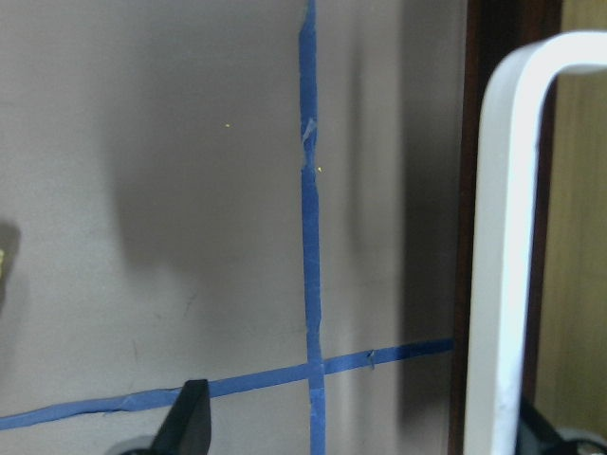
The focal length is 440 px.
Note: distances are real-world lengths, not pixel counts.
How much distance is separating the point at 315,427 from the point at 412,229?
0.461 ft

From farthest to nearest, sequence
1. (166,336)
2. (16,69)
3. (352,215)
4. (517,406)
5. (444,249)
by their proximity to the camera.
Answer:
(444,249) → (352,215) → (166,336) → (16,69) → (517,406)

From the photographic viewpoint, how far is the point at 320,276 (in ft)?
0.870

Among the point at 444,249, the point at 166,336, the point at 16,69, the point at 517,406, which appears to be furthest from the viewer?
the point at 444,249

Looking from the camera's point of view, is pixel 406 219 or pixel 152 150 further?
pixel 406 219

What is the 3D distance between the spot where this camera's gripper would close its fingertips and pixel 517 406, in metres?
0.061

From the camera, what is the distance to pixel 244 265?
0.250 metres

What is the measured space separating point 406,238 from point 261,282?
0.316 feet

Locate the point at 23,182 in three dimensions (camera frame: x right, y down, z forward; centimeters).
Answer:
(-13.7, -2.1, 21.1)

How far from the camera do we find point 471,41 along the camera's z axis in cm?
26.4

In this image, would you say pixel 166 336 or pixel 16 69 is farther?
pixel 166 336

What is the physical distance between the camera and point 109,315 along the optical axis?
0.232 metres

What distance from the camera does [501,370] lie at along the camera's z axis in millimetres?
134

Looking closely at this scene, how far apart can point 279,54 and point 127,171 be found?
0.102 m

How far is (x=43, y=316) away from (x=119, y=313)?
3.6cm

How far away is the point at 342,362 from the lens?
278mm

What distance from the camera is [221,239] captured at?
0.244m

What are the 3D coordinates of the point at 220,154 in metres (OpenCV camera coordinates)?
(-0.047, -0.039, 0.236)

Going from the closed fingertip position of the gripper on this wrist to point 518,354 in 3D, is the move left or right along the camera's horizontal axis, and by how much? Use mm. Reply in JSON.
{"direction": "right", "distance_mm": 53}

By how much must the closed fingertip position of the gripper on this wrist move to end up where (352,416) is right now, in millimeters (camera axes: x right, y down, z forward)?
(17, 66, 126)

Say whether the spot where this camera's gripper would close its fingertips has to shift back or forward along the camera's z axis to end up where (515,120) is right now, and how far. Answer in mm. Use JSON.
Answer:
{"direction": "back", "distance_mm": 23}

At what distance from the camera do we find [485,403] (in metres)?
0.137

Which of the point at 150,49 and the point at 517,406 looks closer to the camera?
the point at 517,406

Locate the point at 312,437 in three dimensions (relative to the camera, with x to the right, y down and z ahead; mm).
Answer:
(3, 135, 280)

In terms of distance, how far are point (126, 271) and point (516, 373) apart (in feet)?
0.616

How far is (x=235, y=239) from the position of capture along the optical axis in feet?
0.807

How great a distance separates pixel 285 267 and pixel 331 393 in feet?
0.294
